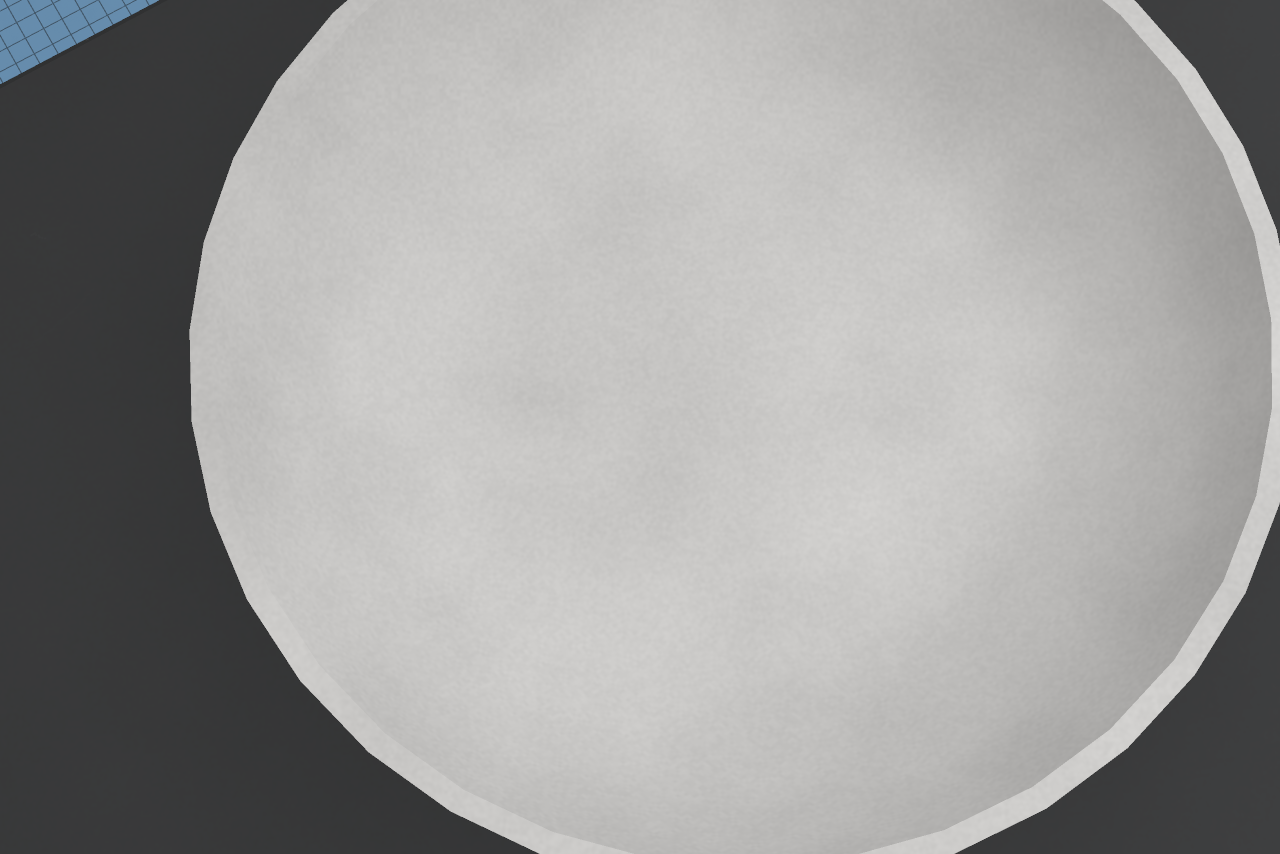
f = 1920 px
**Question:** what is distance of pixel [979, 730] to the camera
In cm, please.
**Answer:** 24.5 cm

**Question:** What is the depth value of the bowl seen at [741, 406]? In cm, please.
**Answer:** 27.1 cm

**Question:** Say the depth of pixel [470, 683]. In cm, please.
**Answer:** 25.1 cm

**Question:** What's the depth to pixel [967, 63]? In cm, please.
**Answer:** 27.5 cm

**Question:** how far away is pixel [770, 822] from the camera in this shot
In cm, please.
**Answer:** 23.9 cm

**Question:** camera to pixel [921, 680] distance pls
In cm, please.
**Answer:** 25.4 cm

